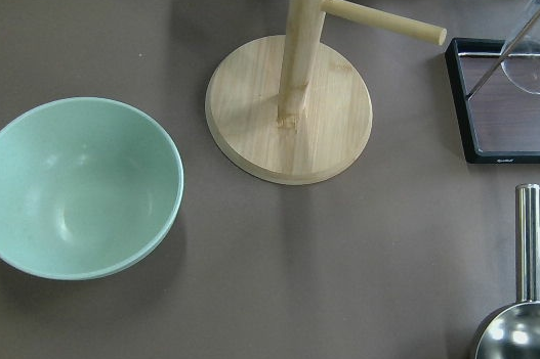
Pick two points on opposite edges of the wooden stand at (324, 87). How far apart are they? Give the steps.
Real size ≈ 13.1 cm
Edges: (250, 42), (371, 116)
Size in the image = √((371 − 250)² + (116 − 42)²) = 142 px
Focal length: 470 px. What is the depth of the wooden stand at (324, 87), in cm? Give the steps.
Distance from the camera = focal length × real size ÷ size in the image = 470 × 13.1 ÷ 142 = 43.4 cm
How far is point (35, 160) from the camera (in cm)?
34.3
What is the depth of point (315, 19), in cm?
31.0
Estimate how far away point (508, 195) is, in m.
0.44
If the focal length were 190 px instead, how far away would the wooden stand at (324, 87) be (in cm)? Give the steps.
Distance from the camera = focal length × real size ÷ size in the image = 190 × 13.1 ÷ 142 = 17.5 cm
